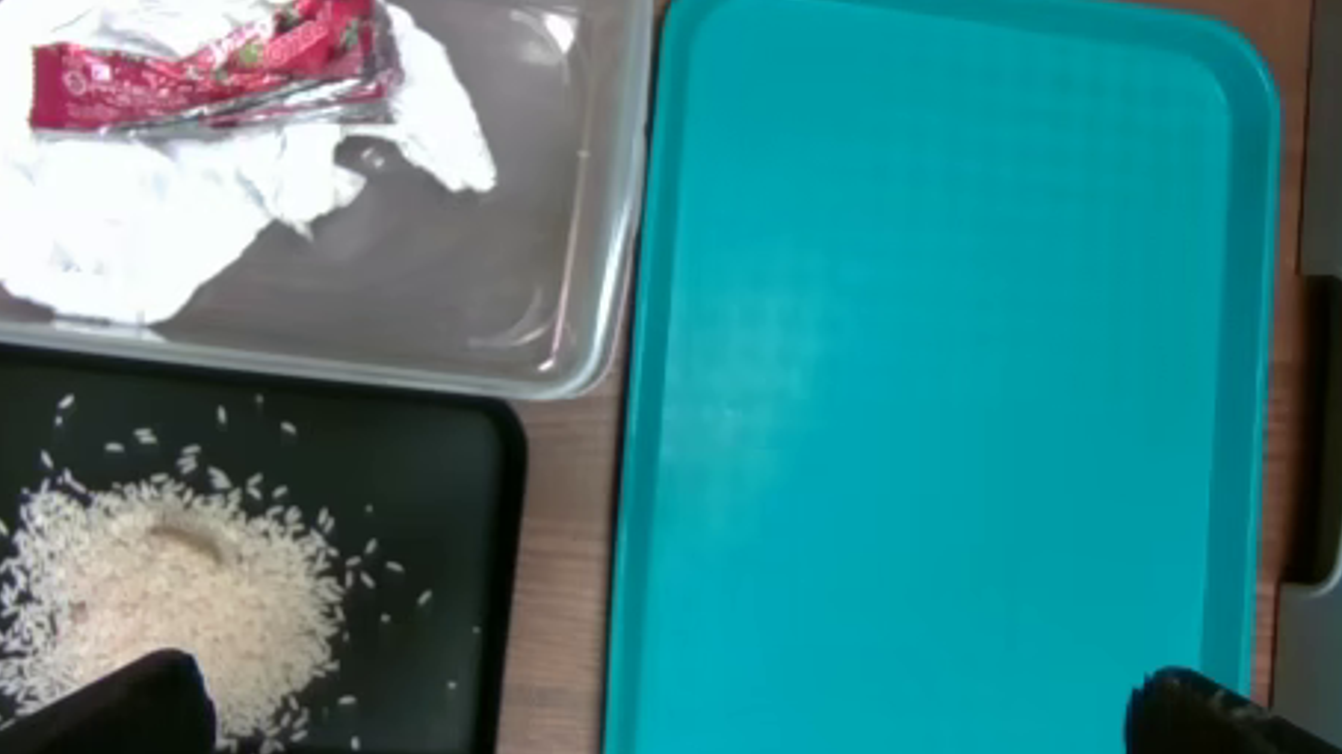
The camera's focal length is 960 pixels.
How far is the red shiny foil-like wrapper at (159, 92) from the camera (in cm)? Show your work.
True span ~ 13.3 cm
Opposite edges: (30, 123), (390, 39)
Span in pixels = sqrt((390 - 30)**2 + (123 - 39)**2) = 370 px
Distance = focal length * true span / span in pixels = 960 * 13.3 / 370 = 34.5 cm
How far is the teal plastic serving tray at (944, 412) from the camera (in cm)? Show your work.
True span ~ 30.3 cm
Opposite edges: (628, 412), (1259, 450)
Span in pixels = sqrt((1259 - 628)**2 + (450 - 412)**2) = 632 px
Distance = focal length * true span / span in pixels = 960 * 30.3 / 632 = 46.0 cm
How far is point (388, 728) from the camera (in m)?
0.402
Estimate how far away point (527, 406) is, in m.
0.418
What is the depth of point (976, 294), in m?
0.451
